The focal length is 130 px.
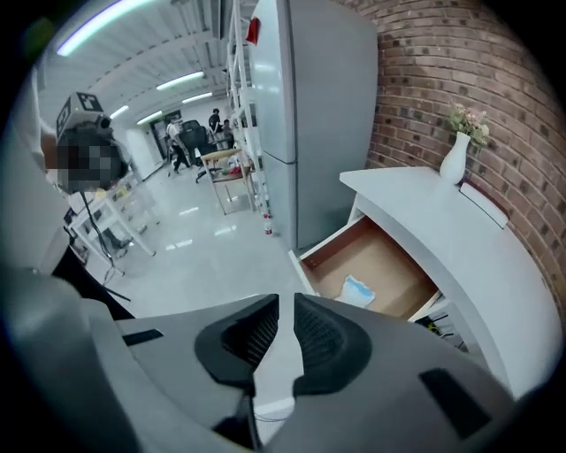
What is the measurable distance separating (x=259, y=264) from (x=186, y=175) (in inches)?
137.88

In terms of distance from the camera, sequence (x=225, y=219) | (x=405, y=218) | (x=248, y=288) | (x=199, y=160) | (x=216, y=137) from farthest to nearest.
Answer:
(x=216, y=137) > (x=199, y=160) > (x=225, y=219) > (x=248, y=288) > (x=405, y=218)

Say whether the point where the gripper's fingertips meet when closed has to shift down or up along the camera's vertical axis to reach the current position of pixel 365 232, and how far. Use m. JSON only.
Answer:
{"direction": "up", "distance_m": 0.035}

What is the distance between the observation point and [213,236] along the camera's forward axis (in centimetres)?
131.6

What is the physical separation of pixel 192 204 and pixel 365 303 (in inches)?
90.72

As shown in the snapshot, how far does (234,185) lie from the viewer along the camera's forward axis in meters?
2.168

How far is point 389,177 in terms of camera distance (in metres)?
0.332

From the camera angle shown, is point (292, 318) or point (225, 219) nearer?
point (292, 318)

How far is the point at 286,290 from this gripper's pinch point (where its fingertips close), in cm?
88.4

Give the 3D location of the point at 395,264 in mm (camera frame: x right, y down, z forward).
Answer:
(367, 123, 354)

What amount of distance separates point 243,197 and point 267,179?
0.871 meters

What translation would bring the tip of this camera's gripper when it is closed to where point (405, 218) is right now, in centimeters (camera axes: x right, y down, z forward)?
(25.4, -7.0, 10.9)

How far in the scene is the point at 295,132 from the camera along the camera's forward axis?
51.0 centimetres

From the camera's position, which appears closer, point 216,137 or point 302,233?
point 302,233

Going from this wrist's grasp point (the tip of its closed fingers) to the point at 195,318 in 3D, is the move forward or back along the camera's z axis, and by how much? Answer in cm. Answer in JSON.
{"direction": "back", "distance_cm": 5.1}

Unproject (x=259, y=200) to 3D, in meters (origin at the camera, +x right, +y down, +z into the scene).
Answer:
(-0.262, -0.296, 1.440)

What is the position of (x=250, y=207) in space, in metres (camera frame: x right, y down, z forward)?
(-0.412, -0.251, 1.647)

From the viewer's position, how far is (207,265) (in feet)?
3.488

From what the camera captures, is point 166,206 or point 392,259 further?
point 166,206

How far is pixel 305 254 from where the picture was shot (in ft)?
1.358

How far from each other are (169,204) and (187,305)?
1.973 meters

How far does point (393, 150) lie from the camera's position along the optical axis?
0.618m

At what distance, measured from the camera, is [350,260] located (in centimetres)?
43.5

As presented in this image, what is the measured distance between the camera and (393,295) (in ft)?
1.021

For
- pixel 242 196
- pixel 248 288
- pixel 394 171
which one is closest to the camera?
pixel 394 171

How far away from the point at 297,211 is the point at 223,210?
1084 millimetres

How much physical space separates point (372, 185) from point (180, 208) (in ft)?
7.823
